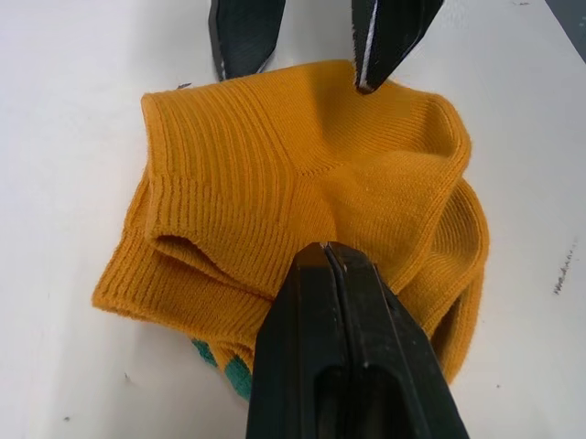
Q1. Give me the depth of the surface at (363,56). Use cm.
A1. 8.4 cm

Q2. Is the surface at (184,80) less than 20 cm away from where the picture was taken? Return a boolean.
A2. true

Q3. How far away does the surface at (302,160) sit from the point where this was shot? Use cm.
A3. 11.3 cm

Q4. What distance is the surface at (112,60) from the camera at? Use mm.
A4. 164 mm

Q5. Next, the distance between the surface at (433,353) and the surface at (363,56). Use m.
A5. 0.066 m

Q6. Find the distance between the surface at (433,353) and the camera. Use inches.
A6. 2.5 in

